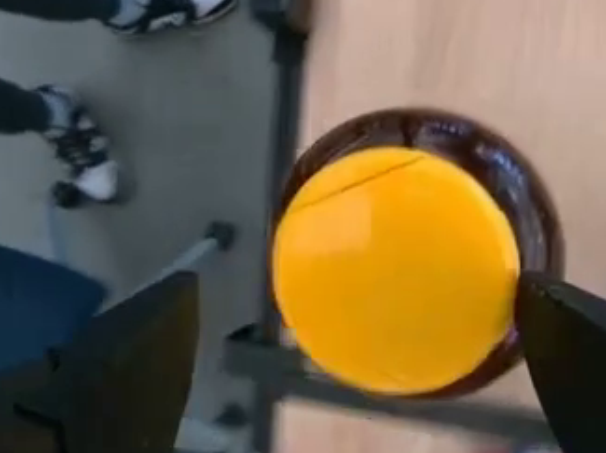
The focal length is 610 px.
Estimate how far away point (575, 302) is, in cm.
9.0
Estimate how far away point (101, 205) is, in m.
1.322
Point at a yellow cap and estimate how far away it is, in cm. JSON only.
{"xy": [396, 250], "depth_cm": 11.0}
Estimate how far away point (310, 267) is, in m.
0.114
